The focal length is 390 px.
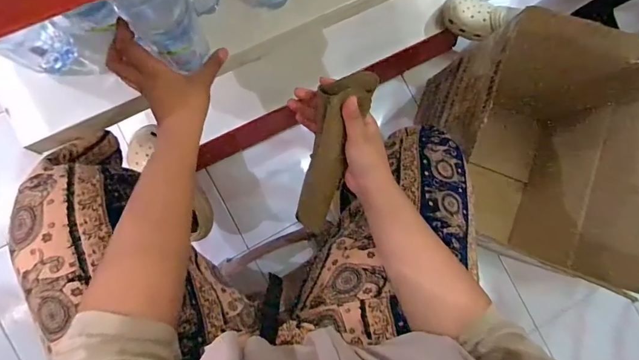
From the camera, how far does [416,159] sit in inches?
21.14

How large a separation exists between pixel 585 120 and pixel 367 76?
70.5 cm

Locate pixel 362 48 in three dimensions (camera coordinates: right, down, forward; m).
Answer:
(0.112, -0.348, 1.008)

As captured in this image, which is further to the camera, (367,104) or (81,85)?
(81,85)

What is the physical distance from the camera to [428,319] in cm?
43.2

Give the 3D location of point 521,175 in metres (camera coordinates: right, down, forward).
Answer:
(0.570, -0.015, 1.090)

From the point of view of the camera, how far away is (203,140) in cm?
85.5

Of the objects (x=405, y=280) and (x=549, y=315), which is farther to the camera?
(x=549, y=315)

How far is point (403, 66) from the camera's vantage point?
38.12 inches

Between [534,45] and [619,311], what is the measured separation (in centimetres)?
82.4

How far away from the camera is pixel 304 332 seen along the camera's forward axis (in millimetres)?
481

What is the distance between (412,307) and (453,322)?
0.04 m

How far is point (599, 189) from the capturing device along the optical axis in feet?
2.82

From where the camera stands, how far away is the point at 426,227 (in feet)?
1.52

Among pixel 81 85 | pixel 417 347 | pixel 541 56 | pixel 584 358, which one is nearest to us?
pixel 417 347

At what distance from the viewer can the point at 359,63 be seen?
102.3cm

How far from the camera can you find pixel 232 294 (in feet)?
1.74

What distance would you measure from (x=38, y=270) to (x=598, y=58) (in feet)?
3.28

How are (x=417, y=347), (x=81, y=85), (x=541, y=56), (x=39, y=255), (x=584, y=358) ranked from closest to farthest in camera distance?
(x=417, y=347), (x=39, y=255), (x=81, y=85), (x=541, y=56), (x=584, y=358)

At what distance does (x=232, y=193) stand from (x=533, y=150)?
0.81 metres

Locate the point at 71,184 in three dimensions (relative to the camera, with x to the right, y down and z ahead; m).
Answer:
(-0.263, 0.004, 0.415)

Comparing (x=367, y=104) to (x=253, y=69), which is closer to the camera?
(x=367, y=104)

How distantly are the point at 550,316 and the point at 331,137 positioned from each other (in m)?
1.14
